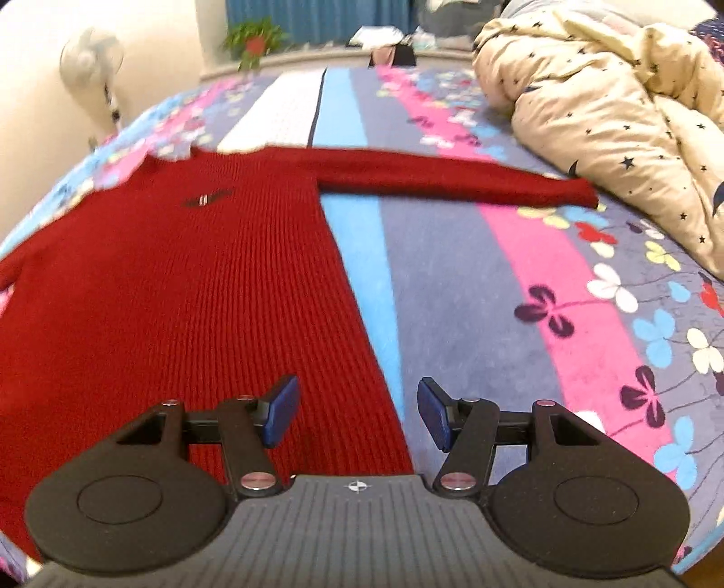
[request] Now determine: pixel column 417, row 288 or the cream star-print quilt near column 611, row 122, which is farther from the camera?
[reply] The cream star-print quilt near column 611, row 122
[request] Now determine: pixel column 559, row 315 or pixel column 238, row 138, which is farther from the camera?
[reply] Pixel column 238, row 138
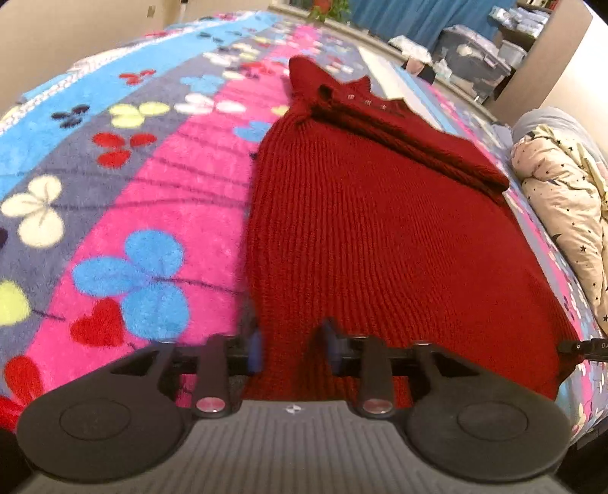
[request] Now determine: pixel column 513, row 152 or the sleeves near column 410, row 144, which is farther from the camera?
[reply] Pixel column 513, row 152
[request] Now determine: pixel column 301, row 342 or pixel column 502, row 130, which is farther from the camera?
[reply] Pixel column 502, row 130
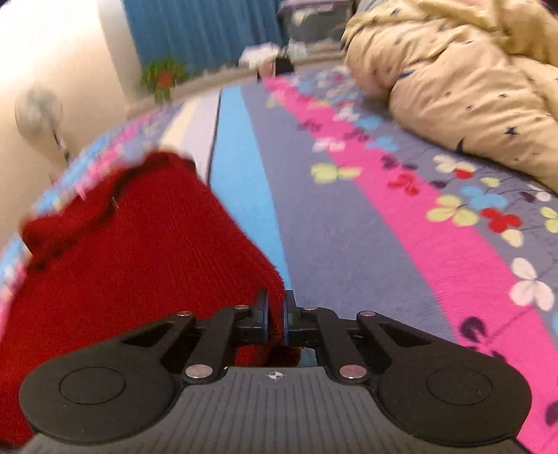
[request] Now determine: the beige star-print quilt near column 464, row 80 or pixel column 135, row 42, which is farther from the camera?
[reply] Pixel column 135, row 42
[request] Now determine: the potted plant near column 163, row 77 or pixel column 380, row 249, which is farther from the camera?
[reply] The potted plant near column 163, row 77
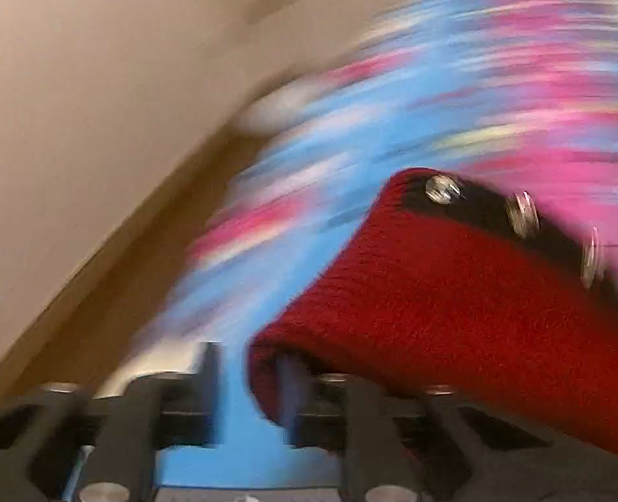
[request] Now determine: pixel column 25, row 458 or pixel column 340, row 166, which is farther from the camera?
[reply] Pixel column 340, row 166
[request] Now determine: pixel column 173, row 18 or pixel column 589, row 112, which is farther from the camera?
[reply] Pixel column 173, row 18
